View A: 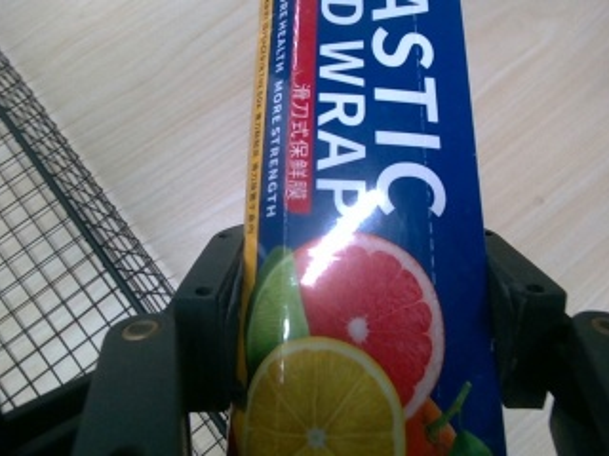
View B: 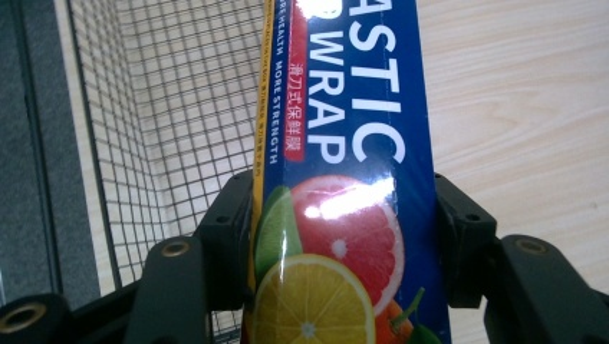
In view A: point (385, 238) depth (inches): 3
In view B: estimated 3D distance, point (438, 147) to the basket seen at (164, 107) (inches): 9
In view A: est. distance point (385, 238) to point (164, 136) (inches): 8
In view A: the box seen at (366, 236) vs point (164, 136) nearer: box seen at (366, 236)
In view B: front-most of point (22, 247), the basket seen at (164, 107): basket seen at (164, 107)
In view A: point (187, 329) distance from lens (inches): 3
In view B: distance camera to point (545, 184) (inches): 10
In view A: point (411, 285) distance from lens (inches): 3
